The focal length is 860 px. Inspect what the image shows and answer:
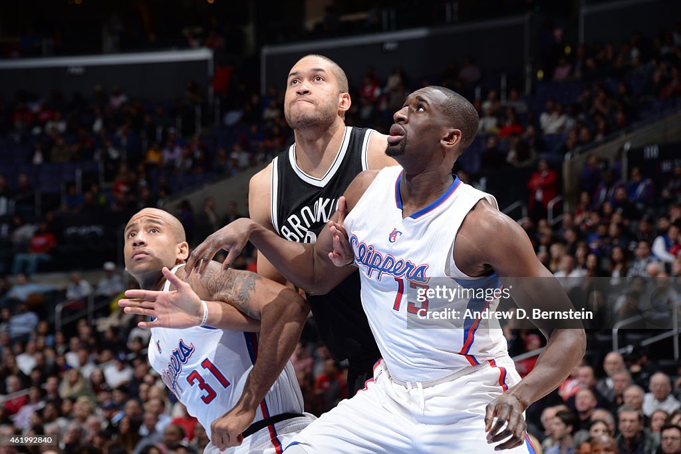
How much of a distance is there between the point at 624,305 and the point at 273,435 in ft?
19.8

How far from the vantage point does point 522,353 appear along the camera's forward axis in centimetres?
933

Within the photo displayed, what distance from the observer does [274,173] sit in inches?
193

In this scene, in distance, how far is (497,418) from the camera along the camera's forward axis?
313cm

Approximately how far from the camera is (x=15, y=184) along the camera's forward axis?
66.5ft

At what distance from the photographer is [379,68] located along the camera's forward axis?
22453mm

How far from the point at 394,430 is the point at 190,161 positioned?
16.6m

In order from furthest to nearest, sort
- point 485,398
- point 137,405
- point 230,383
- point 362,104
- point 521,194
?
point 362,104 → point 521,194 → point 137,405 → point 230,383 → point 485,398

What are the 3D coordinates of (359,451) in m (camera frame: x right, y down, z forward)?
(0.08, 0.93, 3.56)

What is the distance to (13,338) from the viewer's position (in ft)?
49.1

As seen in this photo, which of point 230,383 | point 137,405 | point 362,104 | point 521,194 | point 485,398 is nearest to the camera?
point 485,398

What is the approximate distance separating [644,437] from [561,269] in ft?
10.5

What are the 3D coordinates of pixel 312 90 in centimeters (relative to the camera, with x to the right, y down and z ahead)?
(-15, -74, 467)

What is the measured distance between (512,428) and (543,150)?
12.3m

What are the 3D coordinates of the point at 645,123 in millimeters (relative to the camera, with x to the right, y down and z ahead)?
(4957, -1681, 13977)

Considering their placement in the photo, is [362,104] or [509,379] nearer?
[509,379]

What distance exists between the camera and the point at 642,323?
29.8ft

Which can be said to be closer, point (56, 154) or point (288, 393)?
point (288, 393)

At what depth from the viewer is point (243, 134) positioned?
2042 cm

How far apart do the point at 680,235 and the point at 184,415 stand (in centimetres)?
626

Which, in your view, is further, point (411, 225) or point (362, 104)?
point (362, 104)

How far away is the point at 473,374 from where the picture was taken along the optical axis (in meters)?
3.63

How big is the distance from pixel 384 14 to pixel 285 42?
2.87 metres
